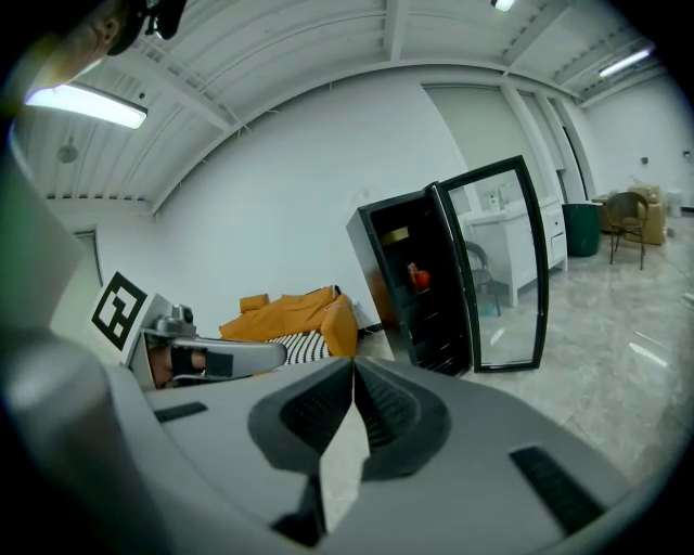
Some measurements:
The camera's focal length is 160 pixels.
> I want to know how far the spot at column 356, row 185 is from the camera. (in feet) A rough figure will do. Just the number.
4
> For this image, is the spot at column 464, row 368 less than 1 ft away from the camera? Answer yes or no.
No
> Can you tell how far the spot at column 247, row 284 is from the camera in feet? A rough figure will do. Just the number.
5
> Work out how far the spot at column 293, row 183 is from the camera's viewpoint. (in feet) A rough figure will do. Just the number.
5
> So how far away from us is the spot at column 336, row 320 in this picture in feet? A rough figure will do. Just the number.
3
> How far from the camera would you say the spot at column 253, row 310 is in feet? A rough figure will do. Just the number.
5
